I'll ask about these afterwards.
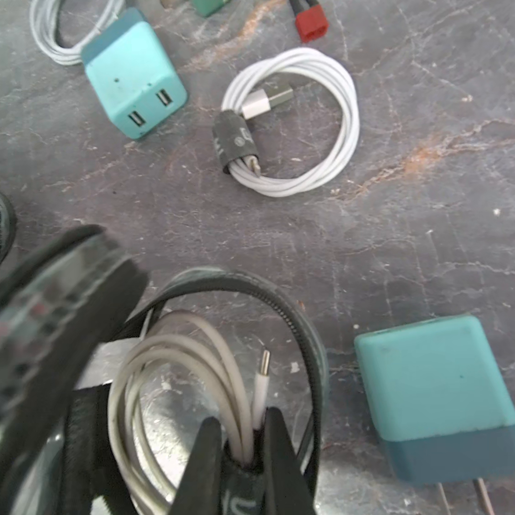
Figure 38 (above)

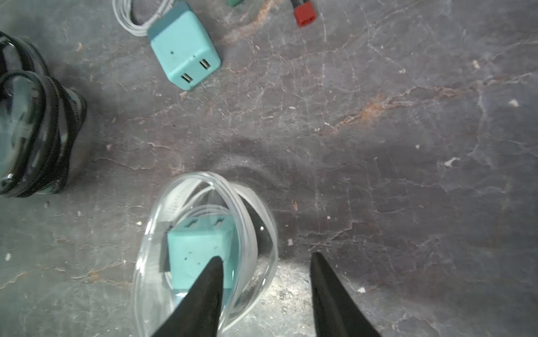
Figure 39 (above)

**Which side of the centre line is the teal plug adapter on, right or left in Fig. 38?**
left

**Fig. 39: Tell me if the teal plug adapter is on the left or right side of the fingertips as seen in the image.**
left

